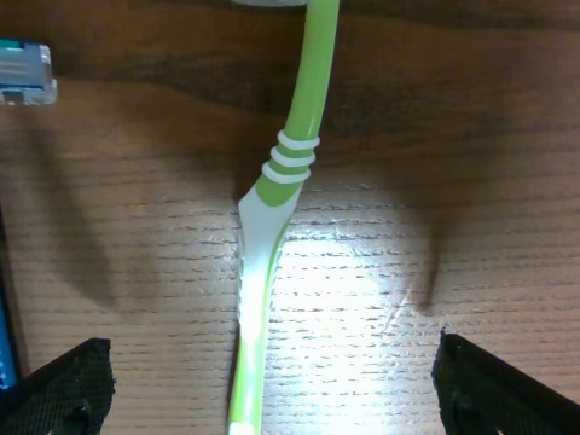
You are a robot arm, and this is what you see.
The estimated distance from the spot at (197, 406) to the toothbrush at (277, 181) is 83 millimeters.
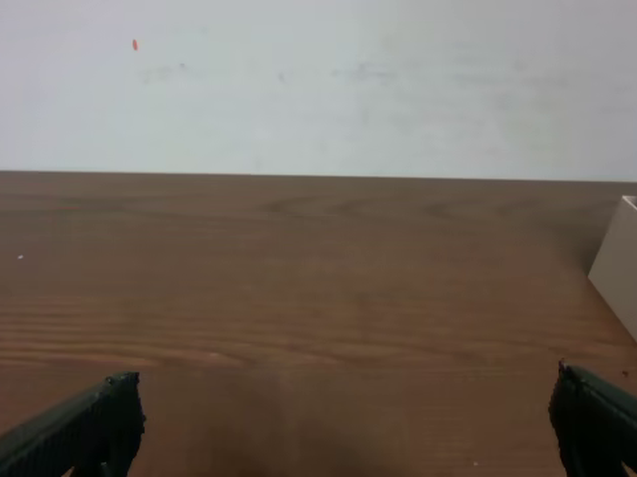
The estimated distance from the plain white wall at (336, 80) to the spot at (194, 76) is 177 millimeters.
